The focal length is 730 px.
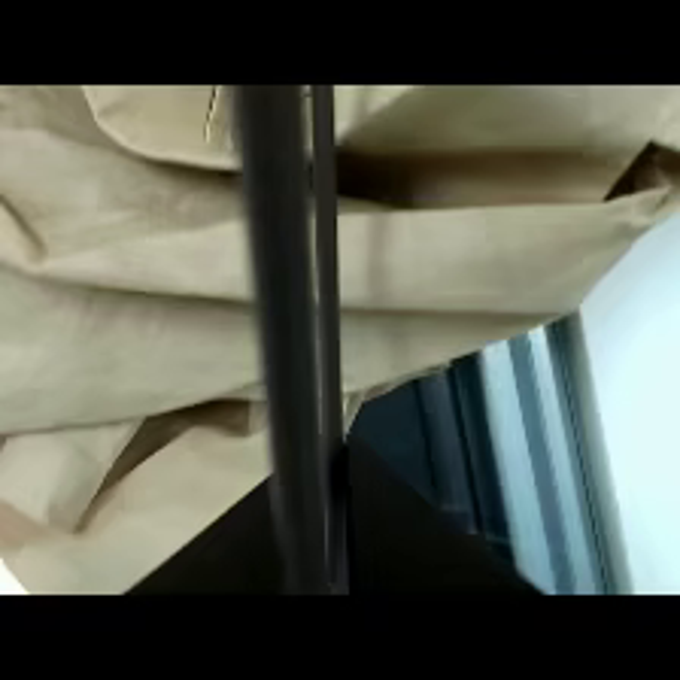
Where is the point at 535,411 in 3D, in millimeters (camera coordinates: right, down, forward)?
(83, 23, 278)

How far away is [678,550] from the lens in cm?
29.0

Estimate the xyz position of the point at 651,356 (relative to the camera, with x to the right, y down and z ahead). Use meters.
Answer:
(0.133, 0.002, 0.291)

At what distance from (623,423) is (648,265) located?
6.4cm

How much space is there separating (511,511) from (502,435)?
29 millimetres

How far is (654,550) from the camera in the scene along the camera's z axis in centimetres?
28.7

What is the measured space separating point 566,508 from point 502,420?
0.04m

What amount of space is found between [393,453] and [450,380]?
1.38 inches

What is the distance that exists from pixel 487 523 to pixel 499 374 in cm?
5.6

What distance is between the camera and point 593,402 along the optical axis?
284 mm

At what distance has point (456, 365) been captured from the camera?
0.27m

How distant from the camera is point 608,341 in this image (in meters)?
0.29

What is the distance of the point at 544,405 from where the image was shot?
279 mm

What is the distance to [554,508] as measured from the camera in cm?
27.9

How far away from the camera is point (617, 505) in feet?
0.93

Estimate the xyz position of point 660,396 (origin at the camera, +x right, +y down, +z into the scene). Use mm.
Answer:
(137, 18, 291)

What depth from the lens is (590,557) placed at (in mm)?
282

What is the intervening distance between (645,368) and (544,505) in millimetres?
69
